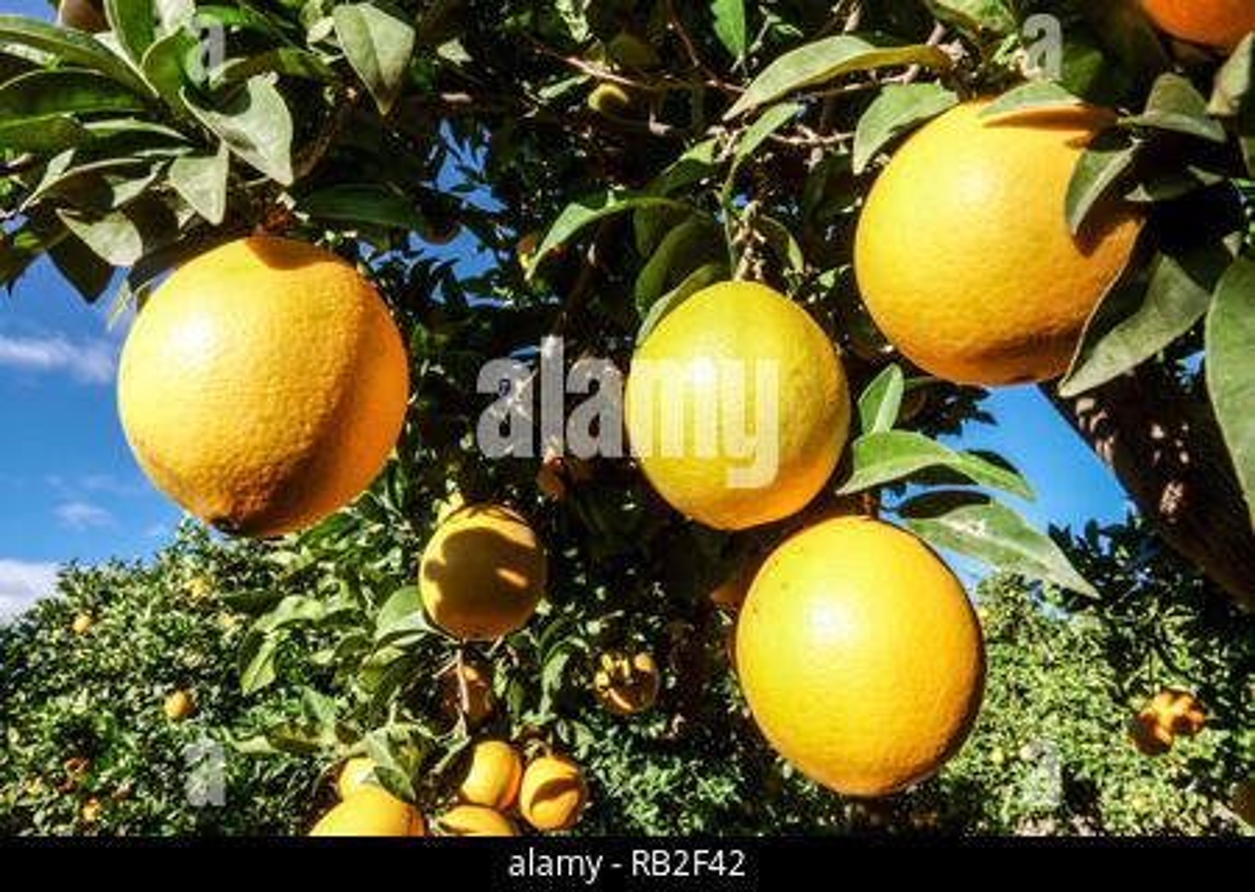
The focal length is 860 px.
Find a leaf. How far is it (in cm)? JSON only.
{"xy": [832, 65], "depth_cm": 25.8}
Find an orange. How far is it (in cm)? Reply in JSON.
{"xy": [263, 386], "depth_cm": 26.5}
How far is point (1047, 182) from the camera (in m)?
0.238
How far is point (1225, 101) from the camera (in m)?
0.196
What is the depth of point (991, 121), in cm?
24.4
